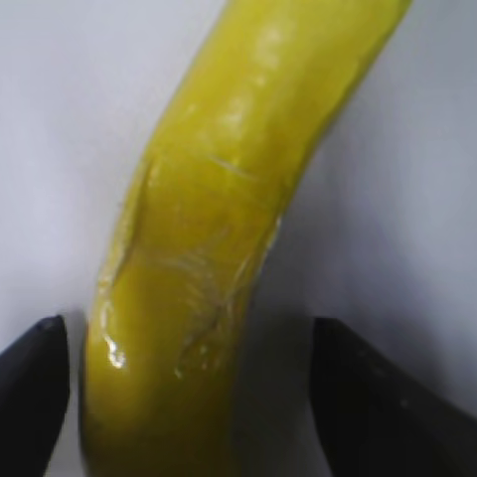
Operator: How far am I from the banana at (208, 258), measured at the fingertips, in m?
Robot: roughly 0.036 meters
